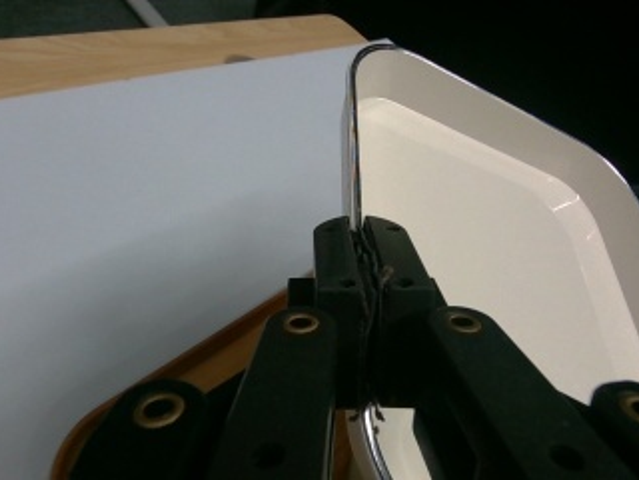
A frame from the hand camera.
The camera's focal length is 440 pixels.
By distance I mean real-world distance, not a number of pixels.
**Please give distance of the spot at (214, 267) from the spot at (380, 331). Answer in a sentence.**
The real-world distance between the spot at (214, 267) and the spot at (380, 331) is approximately 22.3 centimeters.

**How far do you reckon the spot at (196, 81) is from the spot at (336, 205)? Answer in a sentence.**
The distance of the spot at (196, 81) from the spot at (336, 205) is about 17.7 centimeters.

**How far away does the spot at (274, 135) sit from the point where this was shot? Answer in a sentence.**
The spot at (274, 135) appears at a camera distance of 39.5 centimeters.

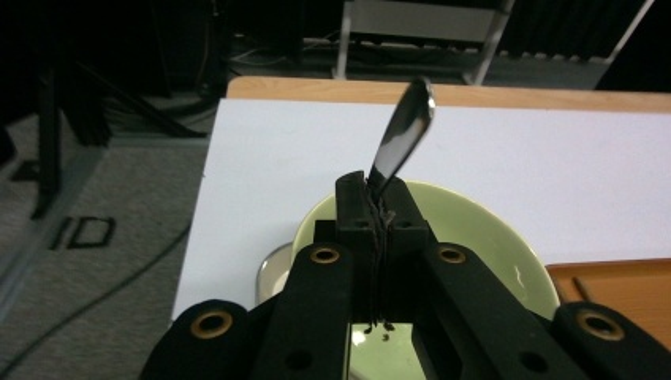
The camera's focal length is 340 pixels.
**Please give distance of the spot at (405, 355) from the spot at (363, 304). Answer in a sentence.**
The real-world distance between the spot at (405, 355) and the spot at (363, 304) is approximately 13.0 centimeters.

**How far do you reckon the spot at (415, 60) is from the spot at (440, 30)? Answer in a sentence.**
The distance of the spot at (415, 60) from the spot at (440, 30) is about 30.2 centimeters.

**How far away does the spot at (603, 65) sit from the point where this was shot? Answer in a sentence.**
The spot at (603, 65) appears at a camera distance of 219.9 centimeters.

